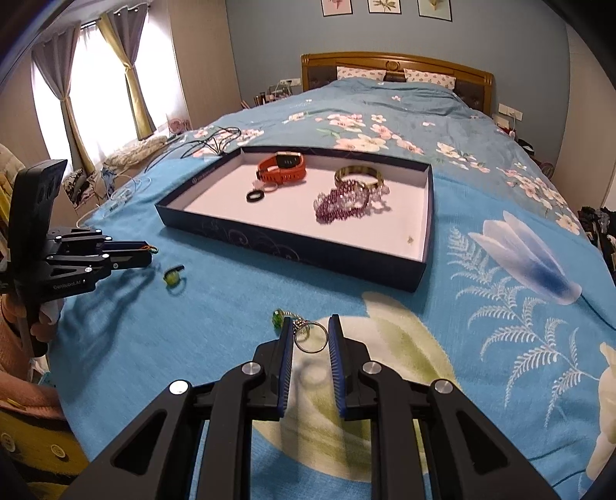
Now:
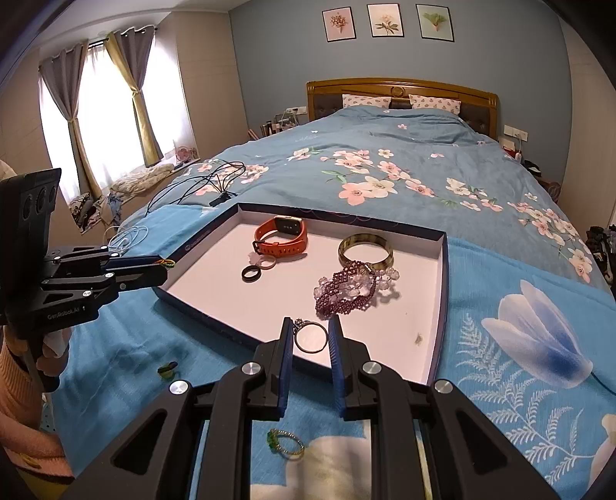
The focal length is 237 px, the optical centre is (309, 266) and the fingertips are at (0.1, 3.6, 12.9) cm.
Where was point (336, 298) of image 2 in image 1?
[333, 207]
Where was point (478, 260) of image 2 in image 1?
[462, 191]
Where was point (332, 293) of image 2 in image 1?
[330, 203]
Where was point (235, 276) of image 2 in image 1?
[240, 200]
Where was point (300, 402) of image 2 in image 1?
[304, 288]
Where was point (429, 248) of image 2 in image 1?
[416, 179]
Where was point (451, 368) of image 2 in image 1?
[443, 265]
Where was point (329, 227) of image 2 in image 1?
[325, 162]
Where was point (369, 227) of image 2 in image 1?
[361, 160]
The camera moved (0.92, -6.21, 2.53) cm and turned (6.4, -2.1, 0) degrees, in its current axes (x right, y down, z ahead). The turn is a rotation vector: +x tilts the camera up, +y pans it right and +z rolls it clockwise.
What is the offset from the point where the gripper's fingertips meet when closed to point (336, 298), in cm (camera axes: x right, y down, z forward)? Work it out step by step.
In image 1: (333, 207)
Lens distortion: small
Without the rotation = (333, 207) rotated by (-6.4, 2.1, 0) degrees = (341, 234)
Parallax in y = 234 − 298 = -64 px
Pixels from centre = 234 − 266 = -32 px
Depth = (focal length × move down − pixels from centre × move ahead) ÷ parallax = (237 × (-6.21) − (-32) × 2.53) ÷ (-64) = (-1471.77 − (-80.96)) ÷ (-64) = -1390.81 ÷ (-64) = 21.7 cm
Right of the camera = (x − centre x) × depth ÷ focal length = (336 − 309) × 21.7 ÷ 237 = 2.5 cm
Down from the camera = (y − centre y) × depth ÷ focal length = (298 − 266) × 21.7 ÷ 237 = 2.9 cm
From the fingertips = (right, down, depth) − fingertips = (2.5, 2.9, 21.7) − (0.1, 3.6, 12.9) = (2.4, -0.7, 8.8) cm
Between the fingers? no
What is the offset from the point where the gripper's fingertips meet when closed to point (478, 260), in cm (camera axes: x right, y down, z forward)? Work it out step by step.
In image 1: (462, 191)
Lens distortion: too large to triangulate
Depth by eye ≈ 22.5 cm
Right of the camera ≈ 19.8 cm
Down from the camera ≈ -0.7 cm
From the fingertips = (right, down, depth) − fingertips = (19.8, -0.7, 22.5) − (0.1, 3.6, 12.9) = (19.7, -4.3, 9.6) cm
Between the fingers? no
